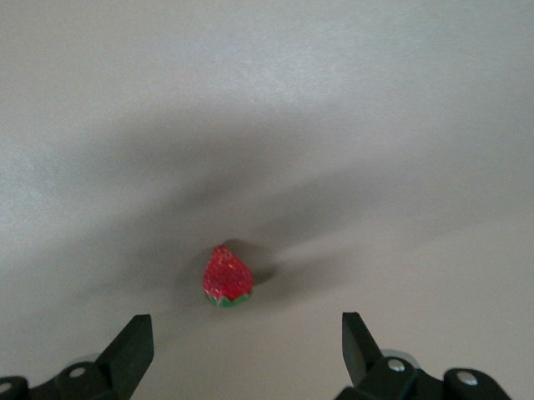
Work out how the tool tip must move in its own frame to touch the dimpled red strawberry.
Left: 1.4 cm / up: 0.7 cm / forward: 3.2 cm
